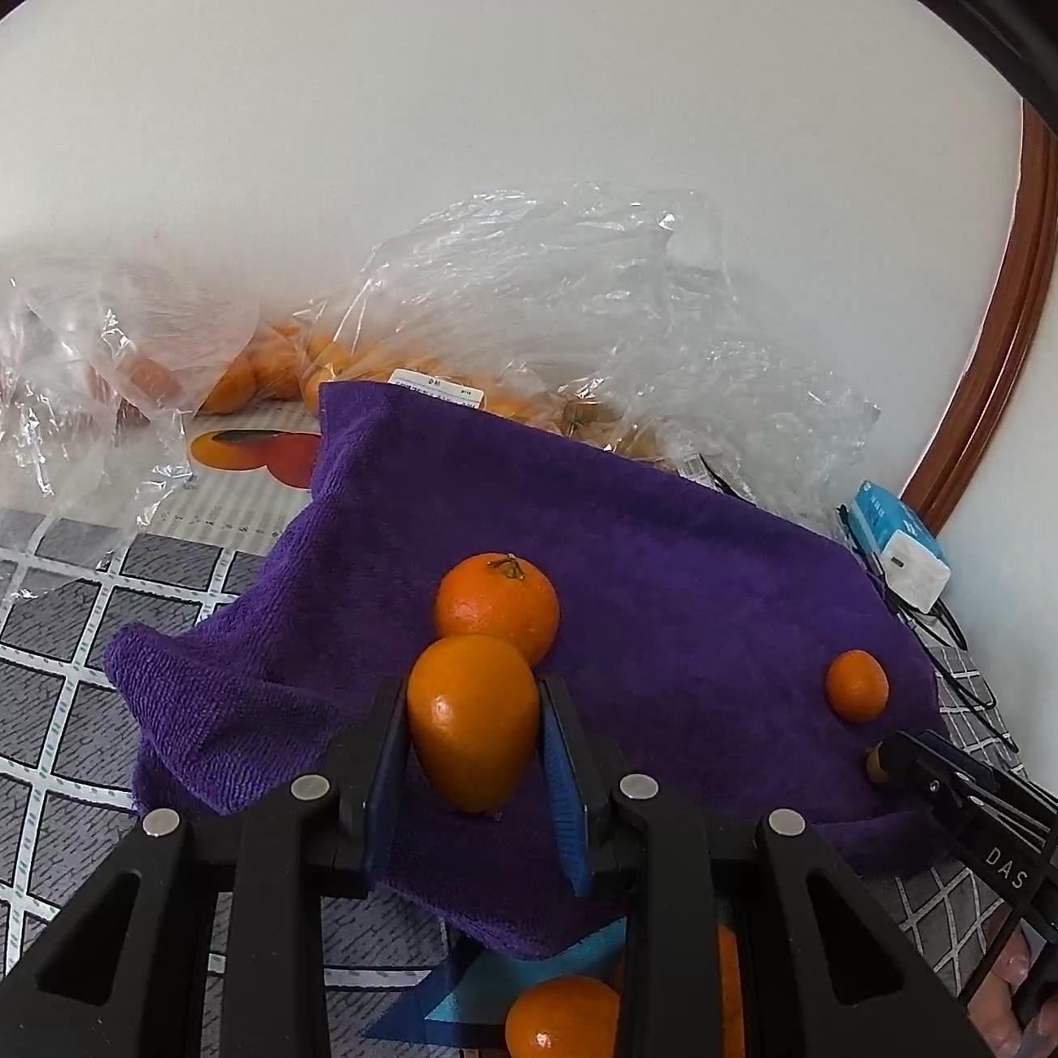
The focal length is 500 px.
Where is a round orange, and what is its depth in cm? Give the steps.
Position in the image: (491, 592)
Opposite edges: (441, 583), (558, 621)
Span in the image = √((558 − 441)² + (621 − 583)²) = 123 px
True span ≈ 4.1 cm
Distance = focal length × true span ÷ span in the image = 500 × 4.1 ÷ 123 = 16.7 cm
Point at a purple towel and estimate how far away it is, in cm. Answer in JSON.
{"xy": [708, 615], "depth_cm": 23.3}
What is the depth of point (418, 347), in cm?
28.8
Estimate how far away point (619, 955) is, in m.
0.11
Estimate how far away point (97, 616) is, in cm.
13.8
